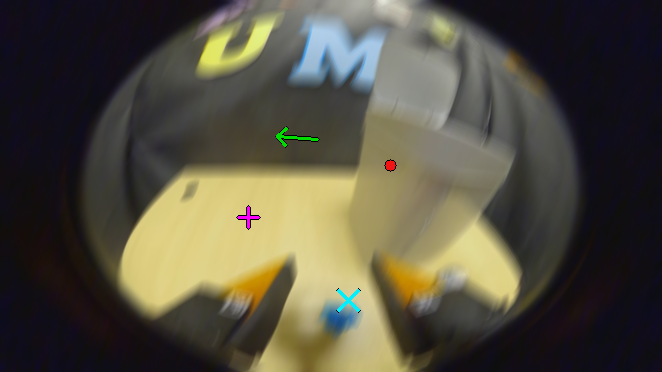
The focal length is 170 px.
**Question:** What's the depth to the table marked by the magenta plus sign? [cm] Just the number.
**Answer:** 36.9

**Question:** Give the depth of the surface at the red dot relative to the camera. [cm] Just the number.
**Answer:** 18.6

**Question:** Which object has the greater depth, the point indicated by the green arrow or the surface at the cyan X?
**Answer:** point indicated by the green arrow

